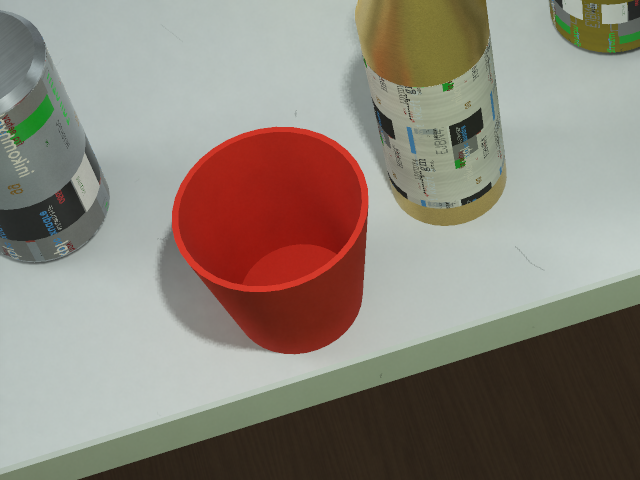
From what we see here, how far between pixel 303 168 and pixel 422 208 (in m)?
0.066

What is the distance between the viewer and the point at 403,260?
848 mm

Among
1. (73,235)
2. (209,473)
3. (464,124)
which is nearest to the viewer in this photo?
(464,124)

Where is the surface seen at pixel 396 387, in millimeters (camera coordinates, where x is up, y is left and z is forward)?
(-130, -68, 1563)

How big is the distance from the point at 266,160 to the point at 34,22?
0.720 feet

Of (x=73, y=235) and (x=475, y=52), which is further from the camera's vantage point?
(x=73, y=235)

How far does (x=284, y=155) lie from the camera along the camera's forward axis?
0.815m

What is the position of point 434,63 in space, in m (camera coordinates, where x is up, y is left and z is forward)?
(0.075, -0.049, 0.753)

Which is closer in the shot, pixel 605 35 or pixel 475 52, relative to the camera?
pixel 475 52

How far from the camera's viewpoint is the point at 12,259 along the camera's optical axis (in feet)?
2.905

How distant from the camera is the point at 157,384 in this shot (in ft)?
2.729

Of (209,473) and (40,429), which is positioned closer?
(40,429)

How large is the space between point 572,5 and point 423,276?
15.6 cm

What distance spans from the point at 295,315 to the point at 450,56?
0.134 metres

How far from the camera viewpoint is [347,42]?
92.9cm

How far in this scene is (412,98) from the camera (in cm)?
77.4

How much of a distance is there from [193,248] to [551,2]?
23.5 cm

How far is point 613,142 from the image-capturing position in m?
0.867

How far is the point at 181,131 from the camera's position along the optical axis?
0.913 meters

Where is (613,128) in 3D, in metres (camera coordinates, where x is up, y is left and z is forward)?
(0.055, -0.145, 0.871)

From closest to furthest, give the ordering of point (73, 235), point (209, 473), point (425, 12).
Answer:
point (425, 12) → point (73, 235) → point (209, 473)

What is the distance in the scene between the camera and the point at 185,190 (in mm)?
796

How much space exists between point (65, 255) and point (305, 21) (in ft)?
0.601
